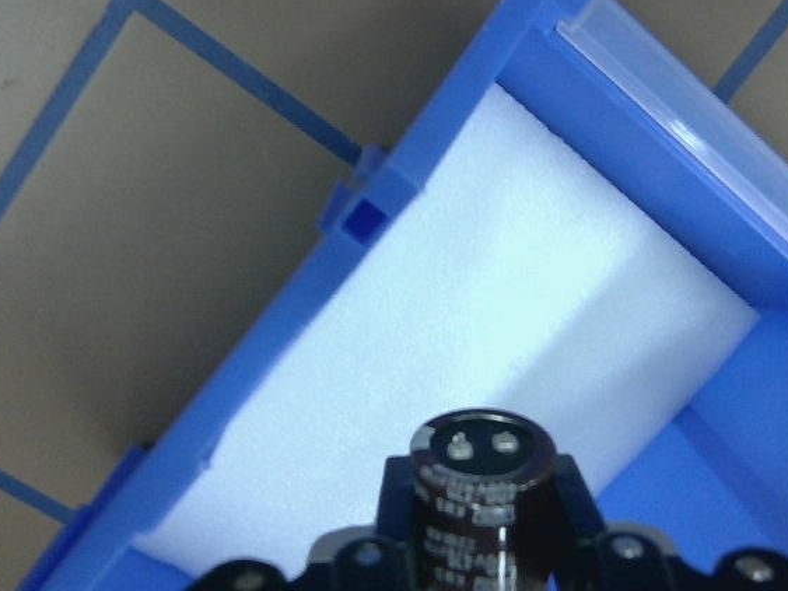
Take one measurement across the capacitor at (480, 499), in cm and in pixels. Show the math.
Physical size ≈ 2.8 cm
Edges: (413, 499), (553, 499)
Size in the image = 553 - 413 = 140 px
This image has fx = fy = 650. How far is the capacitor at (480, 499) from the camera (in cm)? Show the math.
Distance from the camera = focal length * physical size / size in the image = 650 * 2.8 / 140 = 13.0 cm
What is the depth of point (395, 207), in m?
0.196
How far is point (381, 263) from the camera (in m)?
0.304
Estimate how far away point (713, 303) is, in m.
0.320
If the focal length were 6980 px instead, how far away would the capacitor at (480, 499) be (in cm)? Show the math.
Distance from the camera = focal length * physical size / size in the image = 6980 * 2.8 / 140 = 139.6 cm
